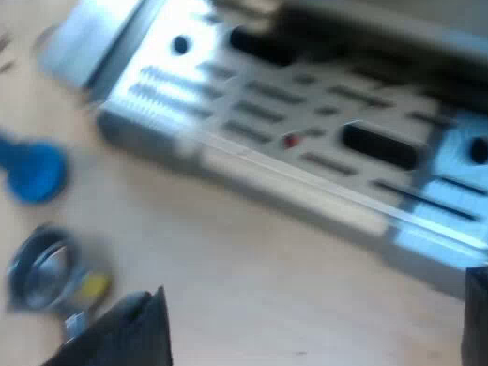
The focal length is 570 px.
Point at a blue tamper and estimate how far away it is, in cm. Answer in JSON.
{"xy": [29, 168], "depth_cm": 43.7}
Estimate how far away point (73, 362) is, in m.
0.08
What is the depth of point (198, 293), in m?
0.41
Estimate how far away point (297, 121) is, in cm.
37.2
